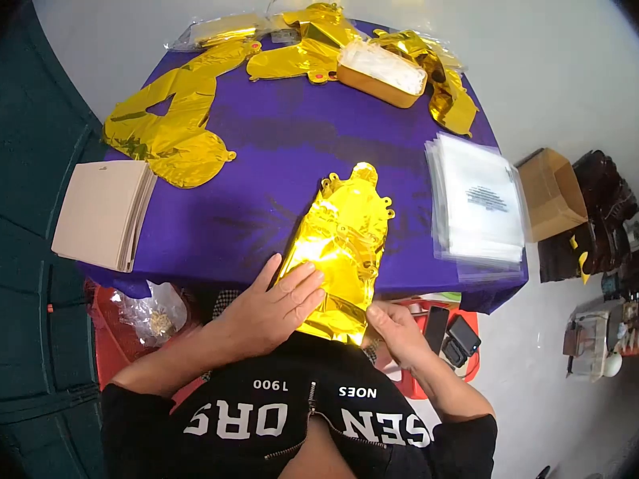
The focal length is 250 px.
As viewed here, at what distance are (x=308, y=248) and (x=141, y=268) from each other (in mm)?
305

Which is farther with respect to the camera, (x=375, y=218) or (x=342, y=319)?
(x=375, y=218)

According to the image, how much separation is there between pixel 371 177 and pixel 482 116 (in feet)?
1.426

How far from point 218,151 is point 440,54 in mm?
671

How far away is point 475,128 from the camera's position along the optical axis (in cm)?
46.6

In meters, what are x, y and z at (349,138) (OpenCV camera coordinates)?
(0.053, -0.178, 0.405)

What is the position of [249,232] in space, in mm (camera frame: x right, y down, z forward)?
(-100, -9, 341)

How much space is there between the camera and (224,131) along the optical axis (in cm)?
37.7

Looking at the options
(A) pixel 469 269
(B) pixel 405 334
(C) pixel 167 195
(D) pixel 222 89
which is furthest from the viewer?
(D) pixel 222 89

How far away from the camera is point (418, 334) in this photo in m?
0.291

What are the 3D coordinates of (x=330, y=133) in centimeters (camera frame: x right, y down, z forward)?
(2.0, -18.7, 40.3)

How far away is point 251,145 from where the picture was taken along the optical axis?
1.236 feet

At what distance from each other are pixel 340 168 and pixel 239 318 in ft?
0.885

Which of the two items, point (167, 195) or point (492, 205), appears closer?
point (167, 195)

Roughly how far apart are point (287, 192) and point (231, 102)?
0.770ft

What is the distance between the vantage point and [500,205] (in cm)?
39.1

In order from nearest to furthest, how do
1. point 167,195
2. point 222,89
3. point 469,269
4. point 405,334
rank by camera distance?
1. point 405,334
2. point 167,195
3. point 469,269
4. point 222,89

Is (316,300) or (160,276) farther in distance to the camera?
(160,276)

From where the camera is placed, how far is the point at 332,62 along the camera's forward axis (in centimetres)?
44.9

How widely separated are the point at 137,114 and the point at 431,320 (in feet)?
3.163

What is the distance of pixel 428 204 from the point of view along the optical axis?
39.2 centimetres

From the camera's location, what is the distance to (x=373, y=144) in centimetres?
41.2

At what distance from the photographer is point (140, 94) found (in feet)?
1.246
